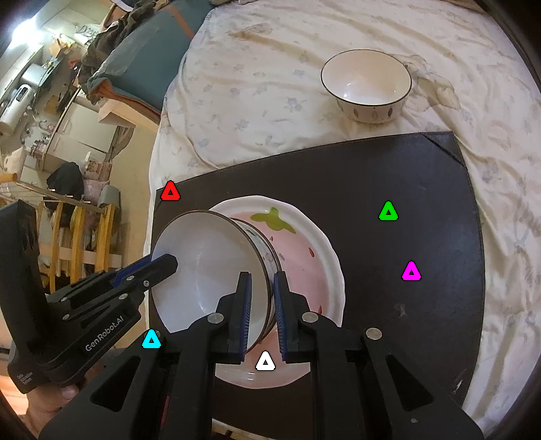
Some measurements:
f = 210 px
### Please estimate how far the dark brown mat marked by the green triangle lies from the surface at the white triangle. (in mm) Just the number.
200

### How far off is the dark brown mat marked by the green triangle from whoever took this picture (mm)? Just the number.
186

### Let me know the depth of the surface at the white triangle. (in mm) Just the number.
182

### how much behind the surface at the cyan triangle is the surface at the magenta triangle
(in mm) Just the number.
101

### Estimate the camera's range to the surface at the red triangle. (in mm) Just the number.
343

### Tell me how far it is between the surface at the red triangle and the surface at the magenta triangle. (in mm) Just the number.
375

